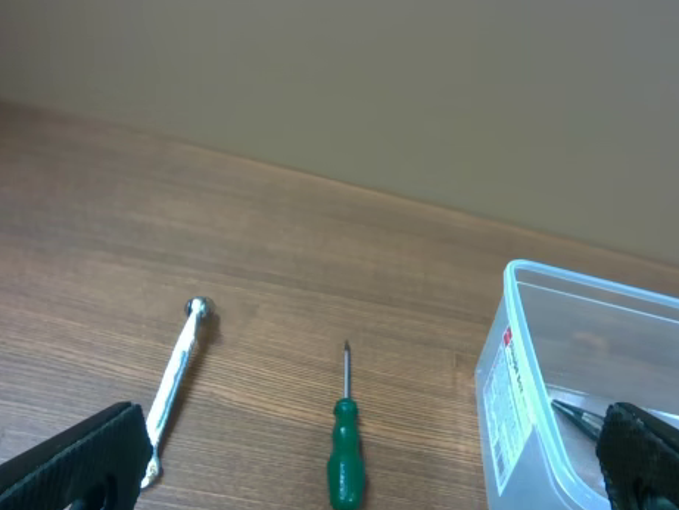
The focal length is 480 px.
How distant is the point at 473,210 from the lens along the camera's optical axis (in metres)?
0.609

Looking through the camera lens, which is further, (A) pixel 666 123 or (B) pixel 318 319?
(A) pixel 666 123

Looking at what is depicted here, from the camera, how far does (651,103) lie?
0.510m

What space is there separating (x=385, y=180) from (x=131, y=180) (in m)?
0.288

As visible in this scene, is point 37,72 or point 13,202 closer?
point 13,202

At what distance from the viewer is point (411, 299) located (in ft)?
1.400

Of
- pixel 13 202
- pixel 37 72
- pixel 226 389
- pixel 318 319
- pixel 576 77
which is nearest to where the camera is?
pixel 226 389

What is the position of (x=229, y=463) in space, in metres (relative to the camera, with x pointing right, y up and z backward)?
(-0.060, -0.114, -0.266)

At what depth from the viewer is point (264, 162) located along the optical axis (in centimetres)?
61.2

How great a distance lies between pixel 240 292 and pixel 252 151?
276 millimetres

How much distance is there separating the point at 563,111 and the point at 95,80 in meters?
0.556

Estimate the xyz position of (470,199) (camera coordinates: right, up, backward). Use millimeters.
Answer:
(168, 71, -601)

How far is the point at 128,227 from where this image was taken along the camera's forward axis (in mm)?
437

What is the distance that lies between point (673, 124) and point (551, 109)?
0.142m

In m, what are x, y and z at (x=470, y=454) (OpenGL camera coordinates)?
(0.084, -0.127, -0.298)

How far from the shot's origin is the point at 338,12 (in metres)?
0.518

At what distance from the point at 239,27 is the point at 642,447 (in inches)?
22.45

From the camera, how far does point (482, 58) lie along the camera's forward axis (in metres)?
0.517

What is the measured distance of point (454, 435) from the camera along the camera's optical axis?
308 mm

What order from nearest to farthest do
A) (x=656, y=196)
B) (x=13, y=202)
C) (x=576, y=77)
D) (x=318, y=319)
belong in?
(x=318, y=319) → (x=13, y=202) → (x=576, y=77) → (x=656, y=196)

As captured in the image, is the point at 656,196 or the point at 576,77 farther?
the point at 656,196

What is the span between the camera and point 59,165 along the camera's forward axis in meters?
0.506

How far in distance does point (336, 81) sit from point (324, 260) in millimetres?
229
